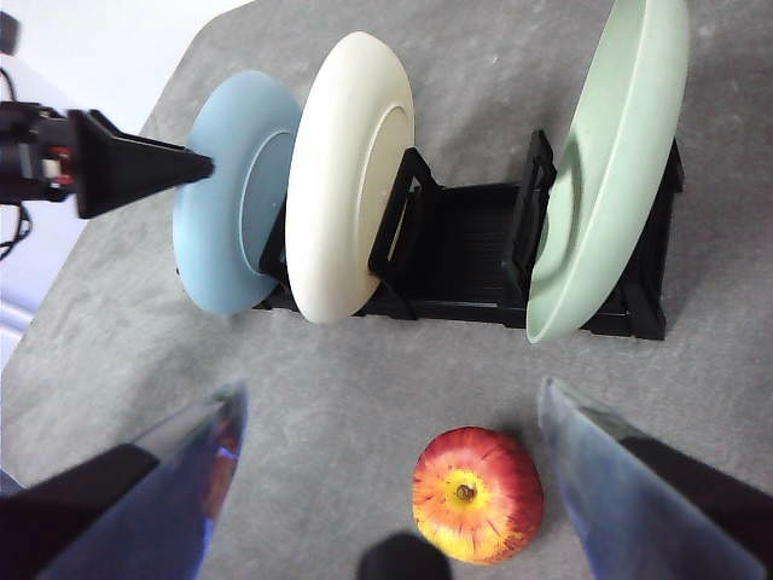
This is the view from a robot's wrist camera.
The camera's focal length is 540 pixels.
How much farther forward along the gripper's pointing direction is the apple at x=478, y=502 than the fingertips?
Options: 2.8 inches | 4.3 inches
4.3 inches
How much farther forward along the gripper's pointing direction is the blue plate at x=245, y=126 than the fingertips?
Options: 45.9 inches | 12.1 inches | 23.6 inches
12.1 inches
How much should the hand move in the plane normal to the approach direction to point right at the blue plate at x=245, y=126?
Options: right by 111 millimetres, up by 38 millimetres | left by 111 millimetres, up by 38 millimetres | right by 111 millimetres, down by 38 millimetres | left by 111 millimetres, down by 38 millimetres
left by 111 millimetres, up by 38 millimetres
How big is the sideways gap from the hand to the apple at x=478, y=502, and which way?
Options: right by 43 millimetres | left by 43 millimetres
right by 43 millimetres
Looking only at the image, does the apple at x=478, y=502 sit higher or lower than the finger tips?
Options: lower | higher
lower
